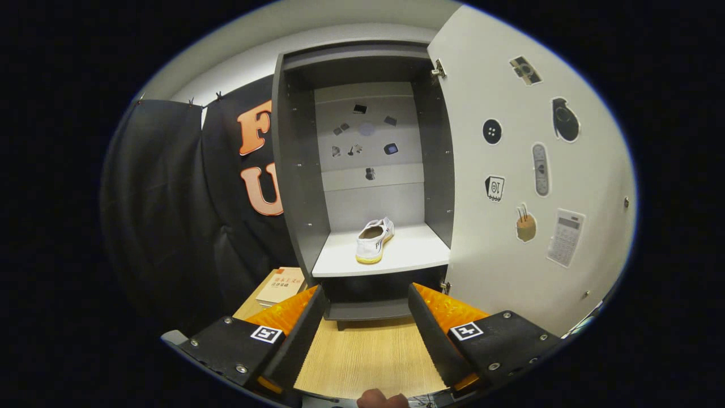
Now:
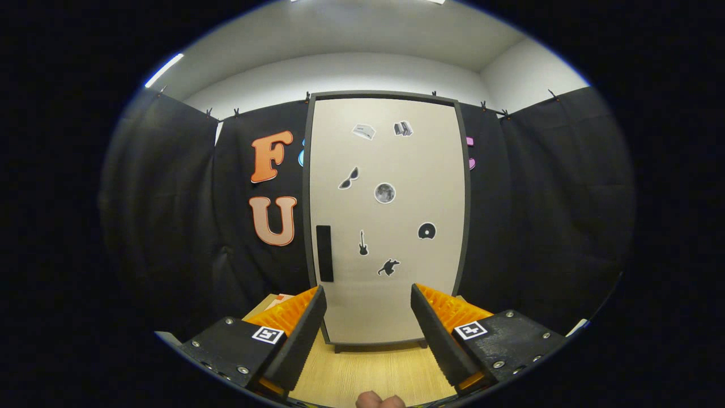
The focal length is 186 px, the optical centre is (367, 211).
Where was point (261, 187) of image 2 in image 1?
[250, 158]
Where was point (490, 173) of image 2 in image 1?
hidden
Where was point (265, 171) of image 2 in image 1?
[252, 142]
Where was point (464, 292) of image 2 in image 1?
hidden
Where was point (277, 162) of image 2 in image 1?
[264, 130]
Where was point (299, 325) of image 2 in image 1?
on the gripper
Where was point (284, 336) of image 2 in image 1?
on the gripper
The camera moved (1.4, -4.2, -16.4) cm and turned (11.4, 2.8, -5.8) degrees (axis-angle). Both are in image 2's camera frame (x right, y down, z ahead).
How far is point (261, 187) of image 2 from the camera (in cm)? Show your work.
Match in image 1: (250, 158)
Lens distortion: too large to triangulate
Depth ≈ 88.3 cm
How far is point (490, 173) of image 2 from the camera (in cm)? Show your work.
Match in image 1: hidden, so can't triangulate
Depth ≈ 89.1 cm
